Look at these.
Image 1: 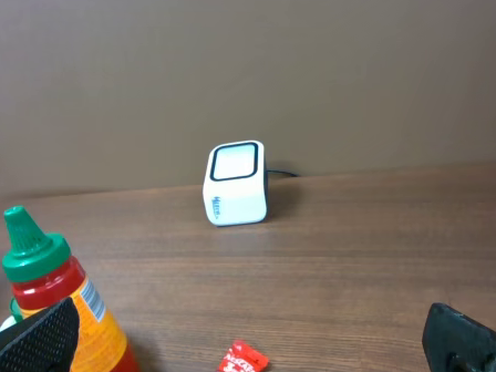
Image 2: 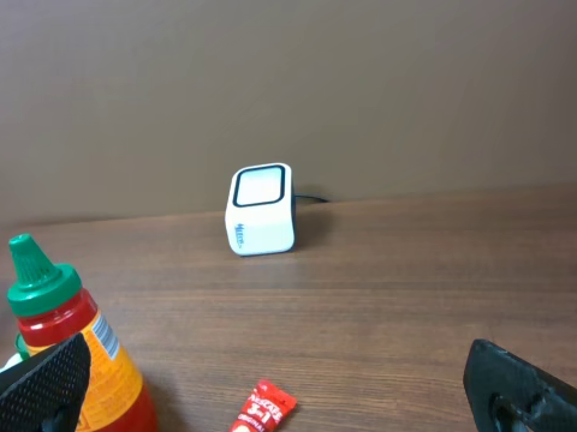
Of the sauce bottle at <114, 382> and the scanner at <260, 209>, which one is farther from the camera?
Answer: the scanner
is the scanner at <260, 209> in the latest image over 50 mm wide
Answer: yes
